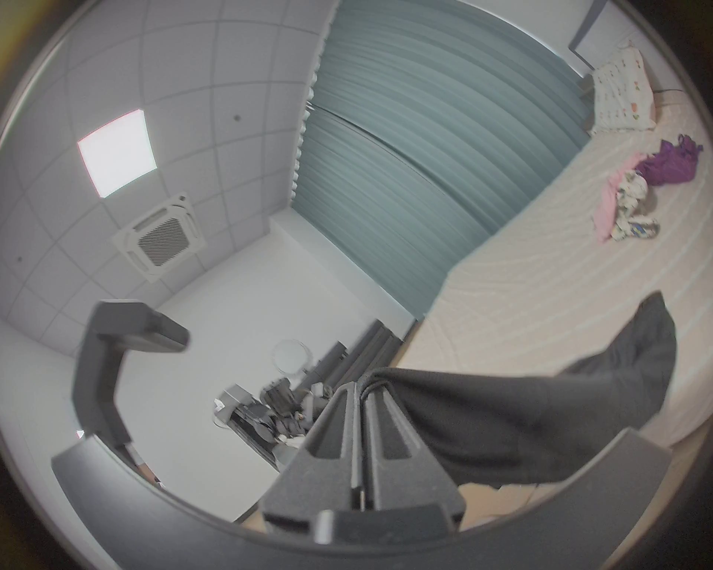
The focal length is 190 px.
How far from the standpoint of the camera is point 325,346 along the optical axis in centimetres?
268.1

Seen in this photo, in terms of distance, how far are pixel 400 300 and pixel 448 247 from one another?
4.000 feet

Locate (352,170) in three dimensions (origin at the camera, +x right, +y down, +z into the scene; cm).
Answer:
(-3.8, -137.0, 208.8)

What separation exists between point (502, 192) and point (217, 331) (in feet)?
12.022

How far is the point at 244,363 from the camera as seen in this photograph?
226.8 centimetres

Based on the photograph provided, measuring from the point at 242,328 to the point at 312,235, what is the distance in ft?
5.920

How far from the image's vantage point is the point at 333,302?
301.3cm

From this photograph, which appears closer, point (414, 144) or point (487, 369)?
point (487, 369)

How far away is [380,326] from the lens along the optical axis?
274.5 cm

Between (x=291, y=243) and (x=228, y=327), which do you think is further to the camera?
(x=291, y=243)

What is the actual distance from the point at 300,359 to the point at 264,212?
7.676 ft

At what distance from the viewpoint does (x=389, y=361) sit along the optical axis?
2.520 meters

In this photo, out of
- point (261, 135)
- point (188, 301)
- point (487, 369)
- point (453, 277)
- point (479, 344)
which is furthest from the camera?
point (188, 301)

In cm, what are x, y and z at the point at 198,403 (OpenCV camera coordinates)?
(-206.5, 155.0, 184.0)

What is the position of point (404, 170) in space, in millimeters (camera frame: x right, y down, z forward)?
(497, -1167, 1740)

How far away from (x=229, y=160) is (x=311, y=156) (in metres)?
1.072

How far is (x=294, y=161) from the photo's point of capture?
249.9 cm

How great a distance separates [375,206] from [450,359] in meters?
1.969

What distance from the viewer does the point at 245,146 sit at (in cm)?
169.7

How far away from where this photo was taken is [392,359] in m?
2.559

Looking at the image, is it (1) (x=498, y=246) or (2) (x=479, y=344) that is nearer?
(2) (x=479, y=344)

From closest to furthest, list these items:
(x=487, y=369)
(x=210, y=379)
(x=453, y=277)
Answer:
(x=487, y=369), (x=453, y=277), (x=210, y=379)

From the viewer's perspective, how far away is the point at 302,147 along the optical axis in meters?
2.270
